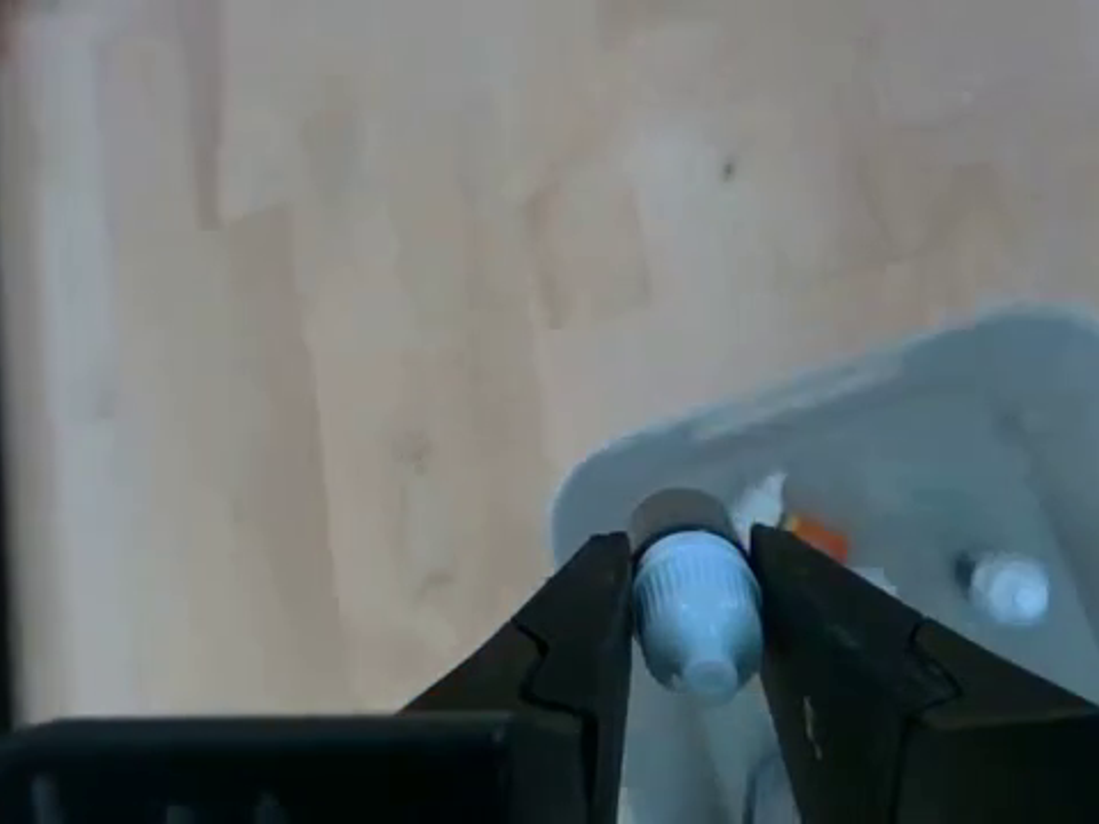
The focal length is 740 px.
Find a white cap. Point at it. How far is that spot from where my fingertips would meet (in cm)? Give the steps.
Where the fingertips would meet: at (683, 550), depth ≈ 11.0 cm
White cap: at (697, 598), depth ≈ 8.6 cm
Forward = object depth − fingertip depth = 8.6 − 11.0 = -2.4 cm
Right of the fingertips ≈ -0.1 cm
Down from the fingertips ≈ 0.2 cm
Distance = √(forward² + right² + down²) = √((-2.4)² + (-0.1)² + 0.2²) = 2.4 cm
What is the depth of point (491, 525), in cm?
27.0
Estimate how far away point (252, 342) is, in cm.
30.4
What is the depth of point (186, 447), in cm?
30.7
